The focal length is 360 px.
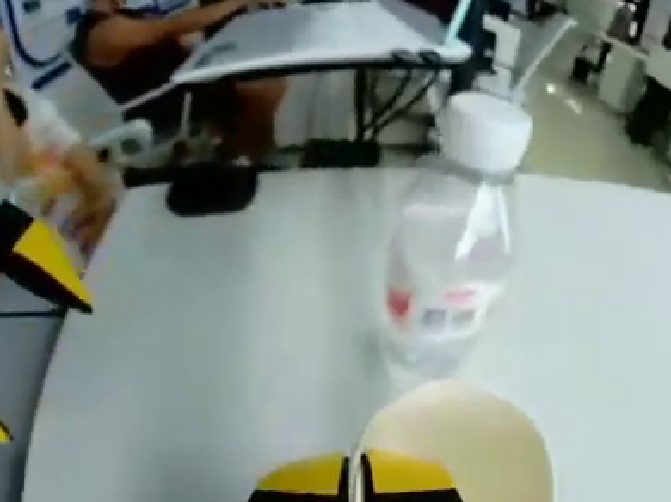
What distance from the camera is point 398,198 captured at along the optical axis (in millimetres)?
360

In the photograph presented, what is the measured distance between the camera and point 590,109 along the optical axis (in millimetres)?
2753

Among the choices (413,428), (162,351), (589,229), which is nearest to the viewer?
(413,428)

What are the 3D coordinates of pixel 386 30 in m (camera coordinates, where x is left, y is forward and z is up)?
(-0.049, 0.318, 0.225)

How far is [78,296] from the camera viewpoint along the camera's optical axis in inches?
5.07

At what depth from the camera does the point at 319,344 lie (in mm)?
244

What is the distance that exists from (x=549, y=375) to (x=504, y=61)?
61.34 inches

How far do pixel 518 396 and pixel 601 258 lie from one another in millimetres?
199

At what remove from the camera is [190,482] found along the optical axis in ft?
0.571

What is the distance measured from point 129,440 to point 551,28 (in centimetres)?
142.8

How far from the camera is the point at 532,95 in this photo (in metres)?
2.759

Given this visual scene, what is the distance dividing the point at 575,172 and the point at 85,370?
2.433 metres

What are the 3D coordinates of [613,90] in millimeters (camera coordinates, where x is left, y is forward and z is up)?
(-2616, 2491, 1642)

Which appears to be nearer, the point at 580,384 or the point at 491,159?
the point at 491,159

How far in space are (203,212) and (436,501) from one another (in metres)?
0.332

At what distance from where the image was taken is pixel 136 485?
168 millimetres

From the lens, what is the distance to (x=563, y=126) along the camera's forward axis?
2.364m

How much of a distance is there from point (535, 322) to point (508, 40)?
1635 mm

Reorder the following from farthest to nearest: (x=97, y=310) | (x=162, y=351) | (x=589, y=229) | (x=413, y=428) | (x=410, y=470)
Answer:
(x=589, y=229)
(x=97, y=310)
(x=162, y=351)
(x=413, y=428)
(x=410, y=470)

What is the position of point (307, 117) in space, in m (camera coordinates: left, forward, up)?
(0.151, 1.840, 0.709)

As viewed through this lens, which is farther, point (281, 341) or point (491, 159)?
point (281, 341)

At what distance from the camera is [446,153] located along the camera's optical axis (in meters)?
0.128
